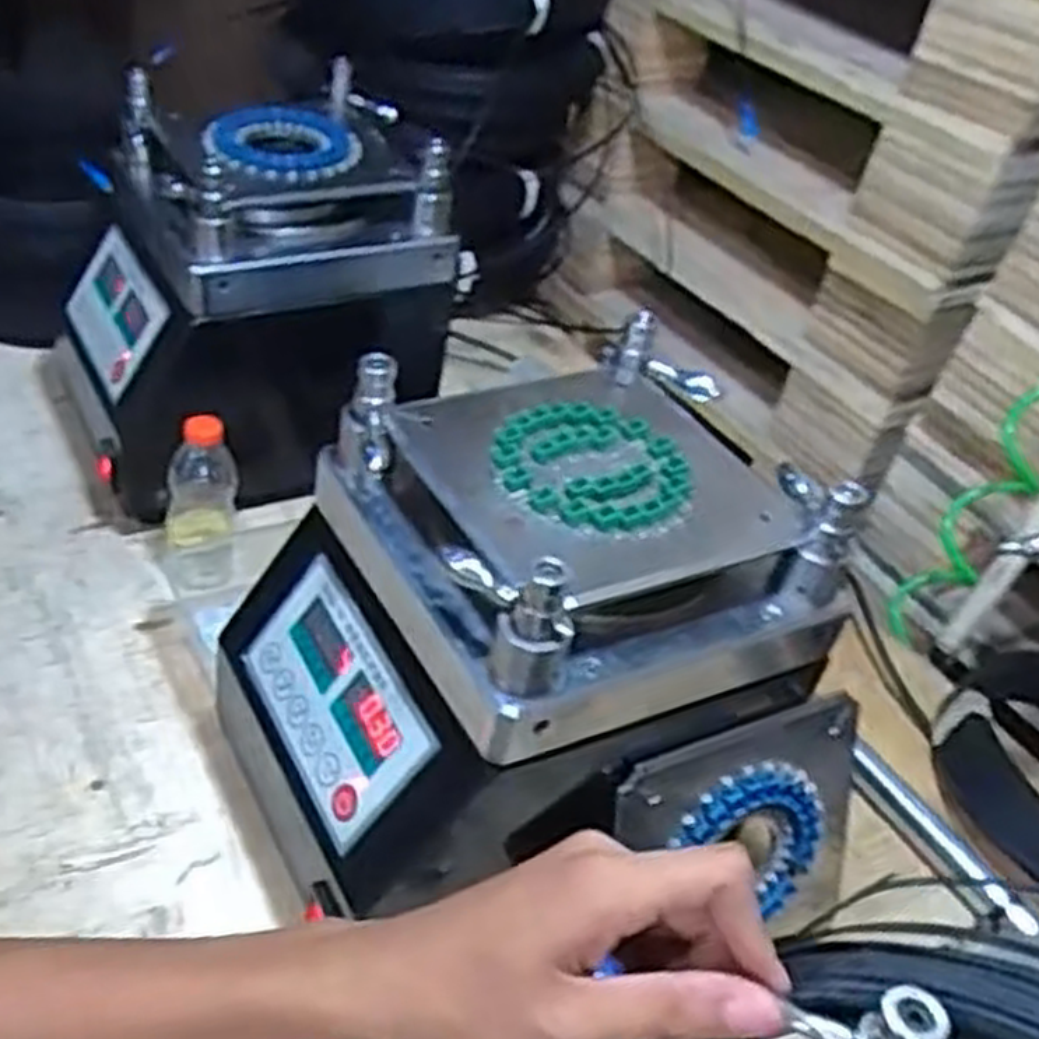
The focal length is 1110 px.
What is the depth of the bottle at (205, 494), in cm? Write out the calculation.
Opposite edges: (205, 413), (196, 593)
Real size: about 13.7 cm
Apparent size = sqrt((205 - 196)^2 + (593 - 413)^2) = 180 px
Distance from the camera = focal length * real size / apparent size = 1110 * 13.7 / 180 = 84.5 cm
